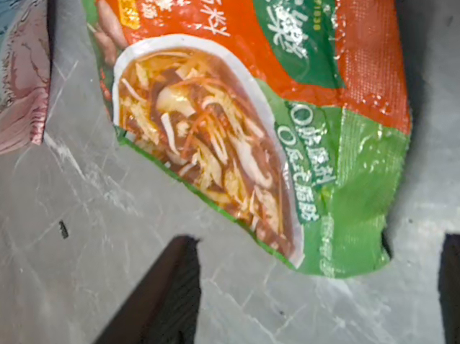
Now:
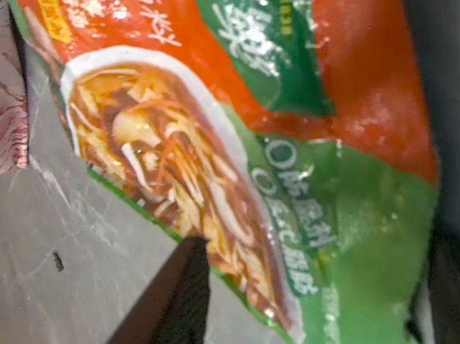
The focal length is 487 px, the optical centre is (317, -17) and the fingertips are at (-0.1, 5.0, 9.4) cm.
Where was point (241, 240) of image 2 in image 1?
[260, 184]
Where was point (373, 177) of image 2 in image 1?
[366, 131]
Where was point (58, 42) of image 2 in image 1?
[127, 28]
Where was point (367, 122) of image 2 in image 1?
[366, 93]
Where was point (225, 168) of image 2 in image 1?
[254, 127]
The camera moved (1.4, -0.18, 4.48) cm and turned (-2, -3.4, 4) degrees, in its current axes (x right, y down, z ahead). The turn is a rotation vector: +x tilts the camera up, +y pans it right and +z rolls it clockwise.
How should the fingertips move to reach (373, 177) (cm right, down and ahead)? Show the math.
Match in image 1: (366, 131)
Lens distortion: small
Corrected for the turn = (366, 131) rotated by (2, 3.4, -4) degrees = (404, 109)
Parallax in y = 109 - 177 = -68 px
Pixels from centre = 109 - (-17) = 126 px
Depth = (focal length * move down - pixels from centre * move ahead) / parallax = (487 * (-0.18) - 126 * 4.48) / (-68) = (-87.66 - 564.48) / (-68) = -652.14 / (-68) = 9.6 cm
Right of the camera ≈ 1.1 cm
Down from the camera ≈ 3.6 cm
From the fingertips = (right, down, depth) - fingertips = (1.1, 3.6, 9.6) - (-0.1, 5.0, 9.4) = (1.2, -1.4, 0.2) cm
Would closing now pinch that exact spot? maybe
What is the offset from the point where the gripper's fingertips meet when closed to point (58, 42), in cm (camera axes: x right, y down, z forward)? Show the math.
Match in image 1: (127, 28)
Lens distortion: small
Corrected for the turn = (127, 28) rotated by (2, 3.4, -4) degrees = (163, 22)
Parallax in x = 163 - 58 = 105 px
Pixels from centre = 163 - 317 = -154 px
Depth = (focal length * move right - pixels from centre * move ahead) / parallax = (487 * 1.4 - (-154) * 4.48) / 105 = (681.8 - (-689.92)) / 105 = 1371.72 / 105 = 13.1 cm
Right of the camera = (x - centre x) * depth / focal length = (58 - 317) * 13.1 / 487 = -7.0 cm
Down from the camera = (y - centre y) * depth / focal length = (42 - (-17)) * 13.1 / 487 = 1.6 cm
From the fingertips = (right, down, depth) - fingertips = (-7.0, 1.6, 13.1) - (-0.1, 5.0, 9.4) = (-6.9, -3.4, 3.7) cm
Would closing now pinch that exact spot? no
